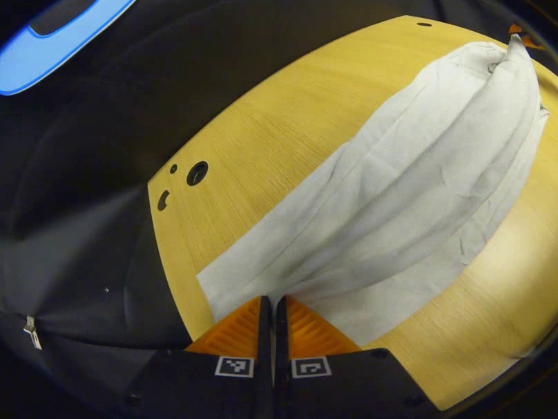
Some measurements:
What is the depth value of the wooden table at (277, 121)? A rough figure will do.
Somewhere near 14 inches.
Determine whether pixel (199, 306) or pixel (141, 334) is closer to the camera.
Pixel (199, 306) is nearer the lens.
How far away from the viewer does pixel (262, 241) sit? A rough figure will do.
I'd estimate 10 inches.
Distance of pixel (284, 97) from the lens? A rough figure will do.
It's roughly 15 inches from the lens.
